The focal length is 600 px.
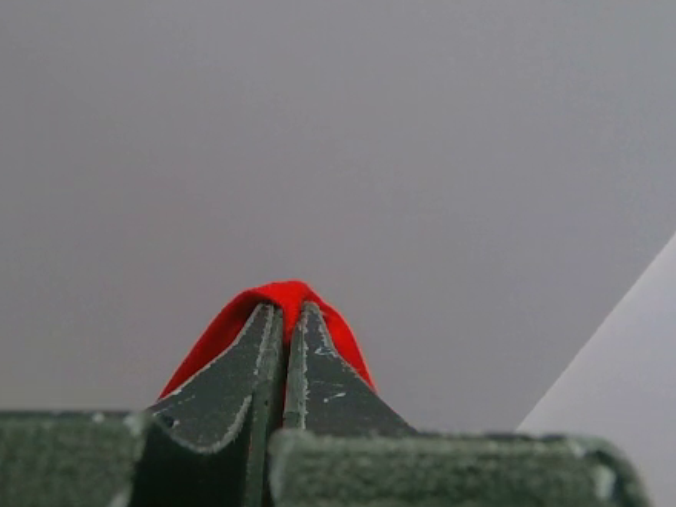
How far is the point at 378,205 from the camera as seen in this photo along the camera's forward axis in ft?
2.124

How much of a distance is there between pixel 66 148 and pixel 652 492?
0.842 m

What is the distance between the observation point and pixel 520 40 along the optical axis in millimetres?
609

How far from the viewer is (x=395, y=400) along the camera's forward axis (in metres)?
0.834

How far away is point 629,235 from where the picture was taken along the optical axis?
85.2 cm

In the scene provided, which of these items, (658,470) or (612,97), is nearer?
(612,97)

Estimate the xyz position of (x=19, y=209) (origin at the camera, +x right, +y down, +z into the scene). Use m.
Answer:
(-0.269, -0.037, 0.495)

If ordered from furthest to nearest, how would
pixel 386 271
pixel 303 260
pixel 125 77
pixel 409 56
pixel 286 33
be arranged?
pixel 386 271 > pixel 303 260 > pixel 409 56 > pixel 286 33 > pixel 125 77

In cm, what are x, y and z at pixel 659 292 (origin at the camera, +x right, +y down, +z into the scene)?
(47.4, 5.7, 89.7)

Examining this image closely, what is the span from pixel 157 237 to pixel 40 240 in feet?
0.332

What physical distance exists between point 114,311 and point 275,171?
0.209 metres

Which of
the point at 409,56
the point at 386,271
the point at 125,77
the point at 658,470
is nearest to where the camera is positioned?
the point at 125,77

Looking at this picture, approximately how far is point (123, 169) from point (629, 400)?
768 mm

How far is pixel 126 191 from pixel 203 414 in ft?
1.584

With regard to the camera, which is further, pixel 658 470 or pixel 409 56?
pixel 658 470

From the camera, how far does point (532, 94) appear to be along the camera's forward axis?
2.138ft

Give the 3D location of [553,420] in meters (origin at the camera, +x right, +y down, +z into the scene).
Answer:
(0.341, 0.263, 0.964)

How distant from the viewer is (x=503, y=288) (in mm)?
801

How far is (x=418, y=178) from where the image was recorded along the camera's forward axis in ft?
2.132

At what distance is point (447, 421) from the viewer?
0.915 metres

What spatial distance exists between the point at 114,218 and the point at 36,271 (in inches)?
3.33

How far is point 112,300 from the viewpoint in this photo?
57.7 cm

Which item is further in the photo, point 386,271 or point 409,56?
point 386,271
